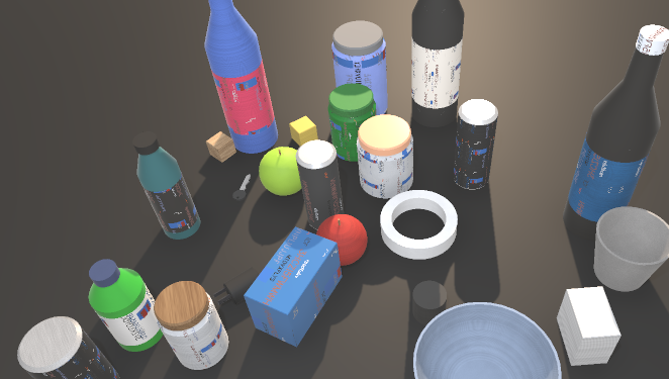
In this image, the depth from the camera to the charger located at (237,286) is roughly 79 centimeters.
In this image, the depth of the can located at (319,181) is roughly 79 centimeters.
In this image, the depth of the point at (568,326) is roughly 70 centimeters.
